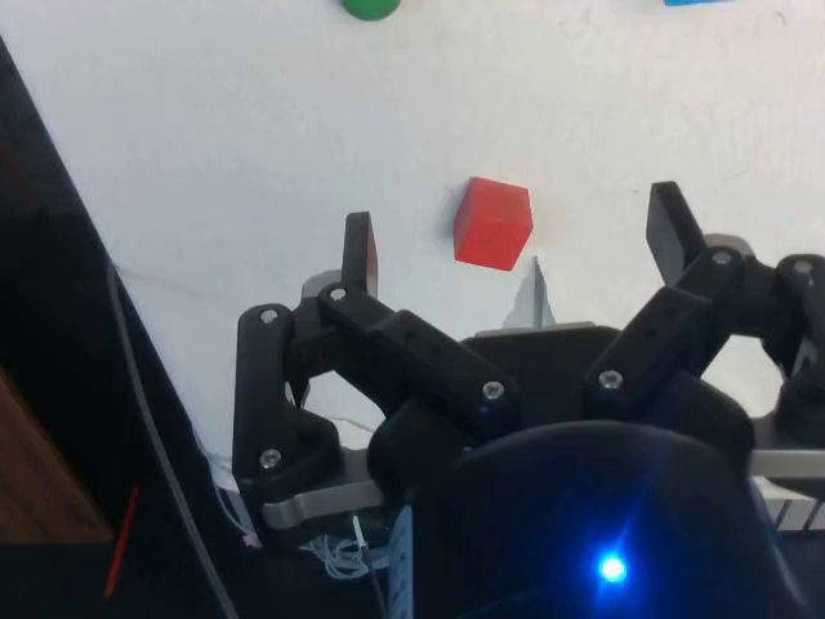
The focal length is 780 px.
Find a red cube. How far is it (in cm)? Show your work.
Location: (491, 225)
Edge pixels: (480, 265), (499, 182)
Apparent size = sqrt((499 - 480)^2 + (265 - 182)^2) = 85 px
Physical size: about 6.8 cm
Distance = focal length * physical size / apparent size = 780 * 6.8 / 85 = 62.4 cm
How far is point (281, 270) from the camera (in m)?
0.706
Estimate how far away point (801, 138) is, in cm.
60.2
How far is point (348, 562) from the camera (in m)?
1.071
